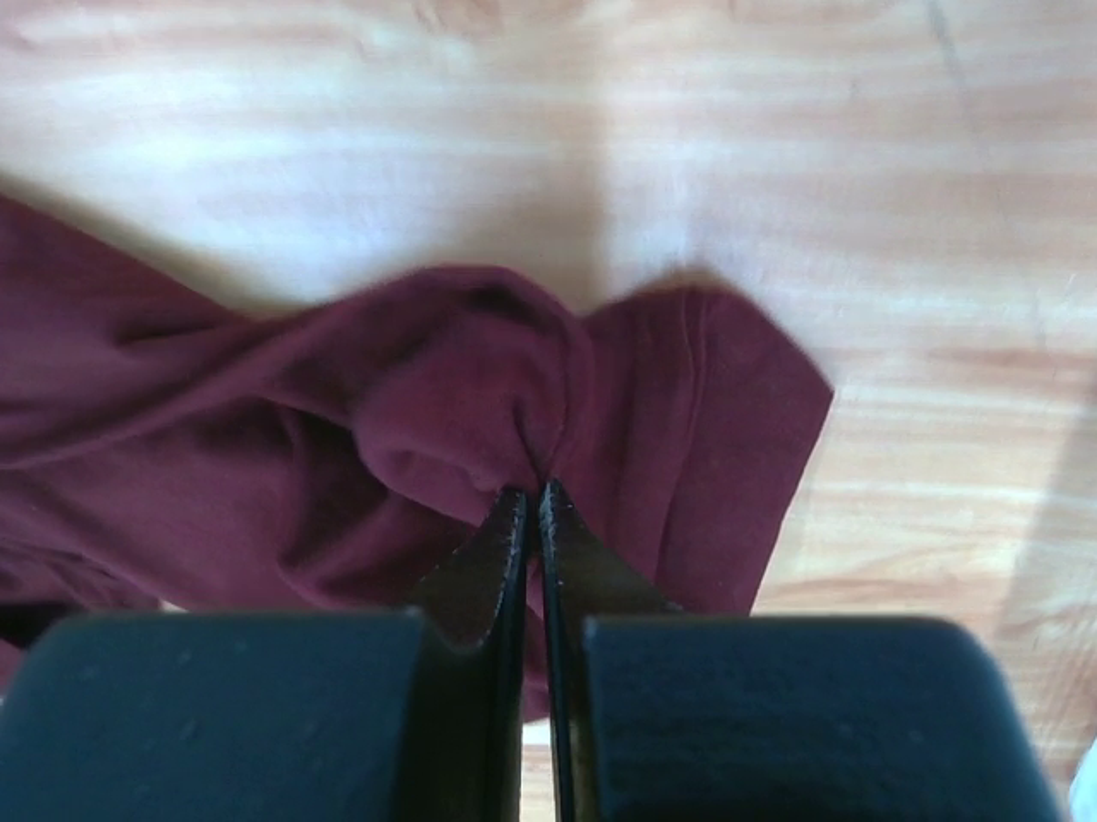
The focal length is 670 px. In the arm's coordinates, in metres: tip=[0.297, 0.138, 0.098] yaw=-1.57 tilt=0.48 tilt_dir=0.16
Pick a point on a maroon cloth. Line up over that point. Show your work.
Maroon cloth: at (203, 454)
Where the gripper would land: (555, 388)
Offset right in the image ≈ -0.125 m
Offset up in the image ≈ -0.028 m
Image right, in the arm's axes = (cos(yaw), sin(yaw)) = (cos(-1.57), sin(-1.57)) = (0.001, -1.000)
Image up, in the arm's axes = (-sin(yaw), cos(yaw)) = (1.000, 0.001)
Move = offset right * image right + offset up * image up = -0.125 * (0.001, -1.000) + (-0.028) * (1.000, 0.001) = (-0.028, 0.125) m
New position = tip + move = (0.297, 0.138) + (-0.028, 0.125) = (0.269, 0.263) m
Distance to move = sqrt((-0.028)^2 + 0.125^2) = 0.128 m
Lined up before the move (within 0.02 m)? 0.128 >= 0.02, so no
